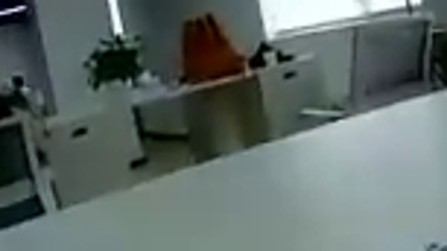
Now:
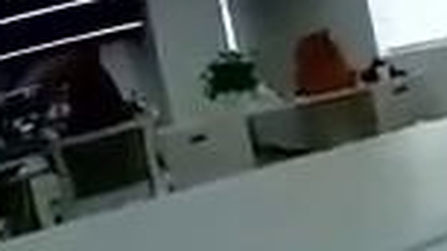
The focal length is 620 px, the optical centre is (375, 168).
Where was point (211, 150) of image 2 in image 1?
[94, 143]
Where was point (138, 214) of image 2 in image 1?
out of view
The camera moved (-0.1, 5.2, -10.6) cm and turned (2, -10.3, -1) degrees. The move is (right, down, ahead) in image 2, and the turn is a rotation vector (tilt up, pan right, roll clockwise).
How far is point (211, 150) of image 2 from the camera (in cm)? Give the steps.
Same point in image 1: (94, 143)
Lens distortion: too large to triangulate
Depth ≈ 261.4 cm
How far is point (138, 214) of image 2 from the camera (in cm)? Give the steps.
Same point in image 1: out of view, so can't triangulate
Depth ≈ 80.2 cm
